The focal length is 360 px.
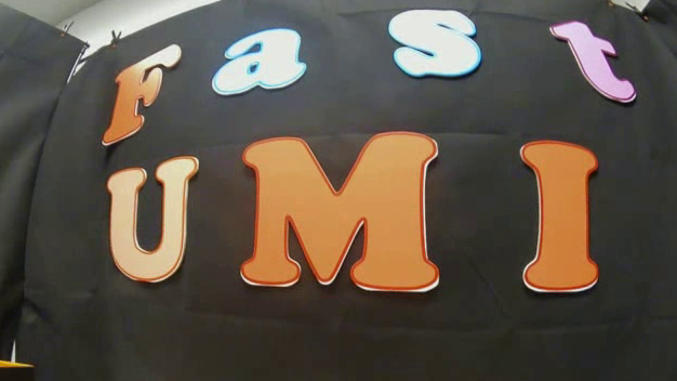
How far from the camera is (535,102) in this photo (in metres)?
0.558

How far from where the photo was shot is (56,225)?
73.1 cm

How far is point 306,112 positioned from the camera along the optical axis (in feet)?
2.193

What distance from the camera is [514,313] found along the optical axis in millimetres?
489

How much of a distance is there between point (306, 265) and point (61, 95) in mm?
1113

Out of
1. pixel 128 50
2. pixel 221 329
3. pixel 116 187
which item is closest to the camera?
pixel 221 329

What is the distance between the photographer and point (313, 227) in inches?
23.37

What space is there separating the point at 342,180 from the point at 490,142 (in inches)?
10.71

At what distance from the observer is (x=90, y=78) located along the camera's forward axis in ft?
2.970

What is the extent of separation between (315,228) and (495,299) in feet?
1.103

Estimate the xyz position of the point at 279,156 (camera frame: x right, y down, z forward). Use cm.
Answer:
(-10.9, -7.5, 64.7)

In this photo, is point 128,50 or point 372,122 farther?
point 128,50

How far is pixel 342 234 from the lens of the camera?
22.76 inches

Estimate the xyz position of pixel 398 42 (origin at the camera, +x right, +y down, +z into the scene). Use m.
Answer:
(0.129, -0.362, 0.668)

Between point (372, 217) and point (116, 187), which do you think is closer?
point (372, 217)

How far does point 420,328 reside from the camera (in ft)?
1.710

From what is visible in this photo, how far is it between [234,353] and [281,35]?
32.39 inches

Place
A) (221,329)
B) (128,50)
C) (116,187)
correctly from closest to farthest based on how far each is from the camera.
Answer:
(221,329)
(116,187)
(128,50)

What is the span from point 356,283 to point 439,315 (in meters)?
0.154

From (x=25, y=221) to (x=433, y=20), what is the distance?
3.954ft

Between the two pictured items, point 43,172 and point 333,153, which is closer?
point 333,153

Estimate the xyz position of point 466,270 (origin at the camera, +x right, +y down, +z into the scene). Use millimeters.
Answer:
(210, 137, 521)

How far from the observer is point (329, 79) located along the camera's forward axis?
681 mm
